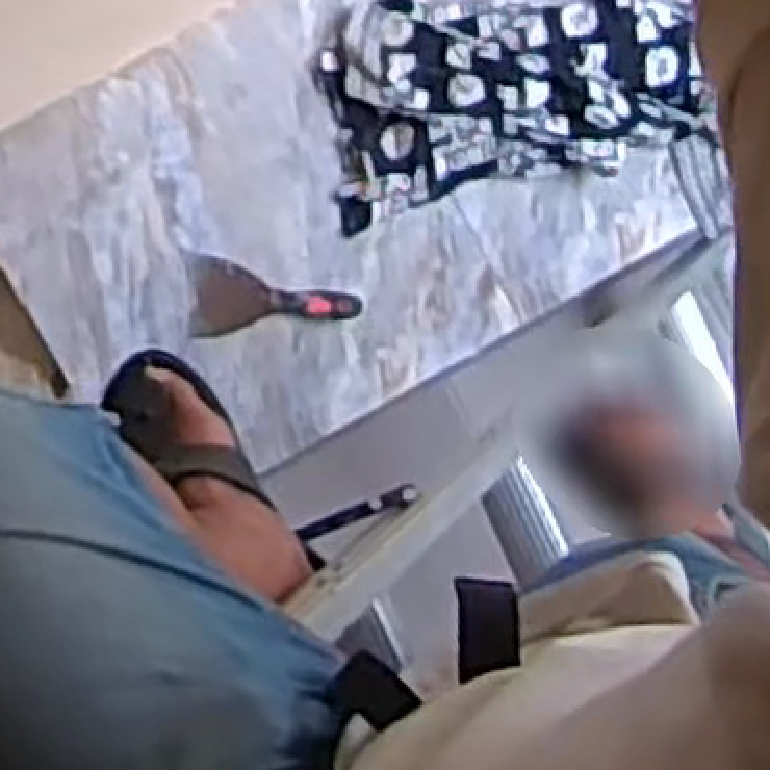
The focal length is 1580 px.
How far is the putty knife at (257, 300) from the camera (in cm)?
180.1
